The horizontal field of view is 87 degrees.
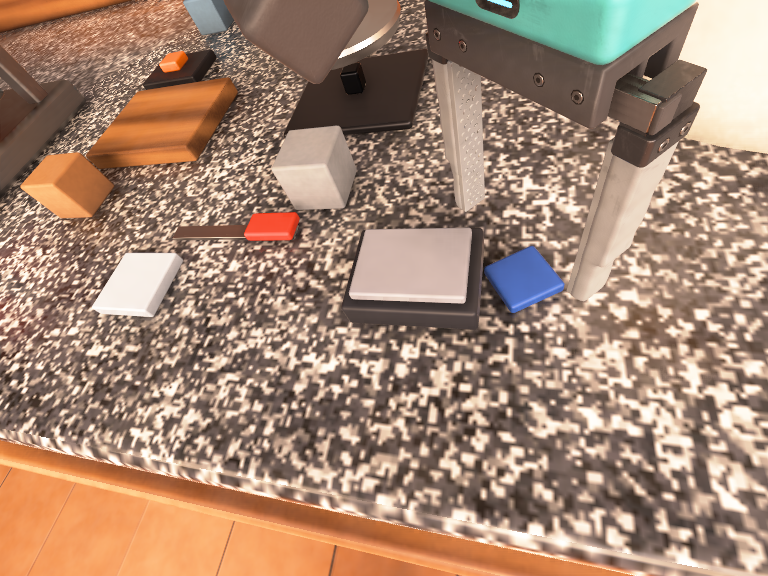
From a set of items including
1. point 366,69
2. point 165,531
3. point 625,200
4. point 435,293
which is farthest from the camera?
point 165,531

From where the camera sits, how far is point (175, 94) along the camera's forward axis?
1.665ft

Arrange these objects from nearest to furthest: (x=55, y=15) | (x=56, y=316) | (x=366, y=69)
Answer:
1. (x=56, y=316)
2. (x=366, y=69)
3. (x=55, y=15)

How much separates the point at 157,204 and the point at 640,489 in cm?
46.9

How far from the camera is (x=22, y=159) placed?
0.535m

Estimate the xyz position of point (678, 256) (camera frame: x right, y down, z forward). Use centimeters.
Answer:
(18.6, -2.0, 25.4)

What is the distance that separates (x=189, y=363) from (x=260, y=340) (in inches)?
2.28

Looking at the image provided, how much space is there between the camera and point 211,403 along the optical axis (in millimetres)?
279

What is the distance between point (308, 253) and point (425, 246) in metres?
0.111

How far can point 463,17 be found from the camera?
14.1cm

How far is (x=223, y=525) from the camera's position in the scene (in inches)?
45.88

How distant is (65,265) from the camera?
0.407m

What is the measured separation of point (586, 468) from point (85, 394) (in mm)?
350

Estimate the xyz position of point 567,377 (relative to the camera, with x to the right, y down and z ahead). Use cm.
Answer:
(10.5, 5.1, 23.1)

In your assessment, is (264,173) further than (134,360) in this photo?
Yes

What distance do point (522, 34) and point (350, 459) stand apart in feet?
0.721

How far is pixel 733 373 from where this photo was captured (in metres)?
0.212

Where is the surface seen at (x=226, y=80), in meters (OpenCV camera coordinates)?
(-0.194, -0.255, 0.495)

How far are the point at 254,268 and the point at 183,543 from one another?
1217 mm

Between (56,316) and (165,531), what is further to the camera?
(165,531)

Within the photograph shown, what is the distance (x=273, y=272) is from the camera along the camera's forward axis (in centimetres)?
33.1

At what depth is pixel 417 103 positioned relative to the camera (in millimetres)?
402

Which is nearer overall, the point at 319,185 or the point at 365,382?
the point at 365,382
